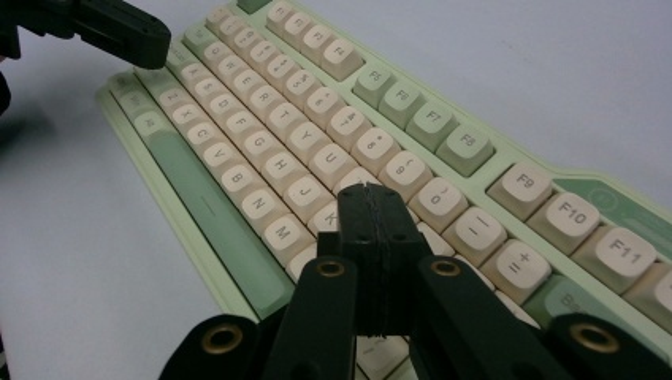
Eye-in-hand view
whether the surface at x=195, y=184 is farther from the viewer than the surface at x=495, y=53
no
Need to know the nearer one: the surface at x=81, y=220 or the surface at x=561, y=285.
the surface at x=561, y=285
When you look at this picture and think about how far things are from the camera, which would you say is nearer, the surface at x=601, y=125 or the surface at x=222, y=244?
the surface at x=222, y=244
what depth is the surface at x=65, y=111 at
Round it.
0.25 metres
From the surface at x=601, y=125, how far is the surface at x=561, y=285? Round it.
0.12 metres
